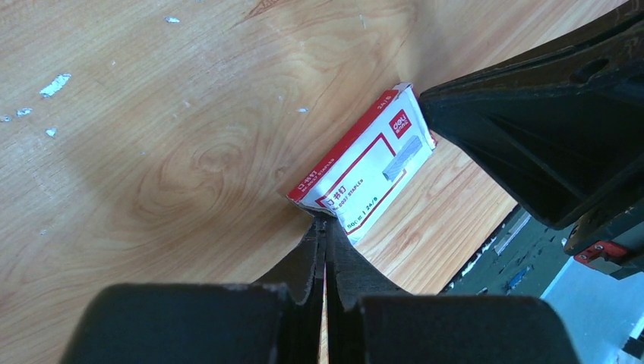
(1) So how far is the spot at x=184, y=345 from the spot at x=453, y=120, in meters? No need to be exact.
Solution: About 0.14 meters apart.
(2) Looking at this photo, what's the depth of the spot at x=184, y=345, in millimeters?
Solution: Maybe 31 millimeters.
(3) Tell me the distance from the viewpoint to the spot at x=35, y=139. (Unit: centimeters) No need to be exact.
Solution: 9 centimeters from the camera.
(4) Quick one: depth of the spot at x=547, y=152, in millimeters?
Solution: Maybe 121 millimeters.
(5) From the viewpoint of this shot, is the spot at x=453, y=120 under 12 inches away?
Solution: Yes
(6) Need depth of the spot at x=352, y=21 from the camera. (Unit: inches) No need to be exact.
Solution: Roughly 5 inches.
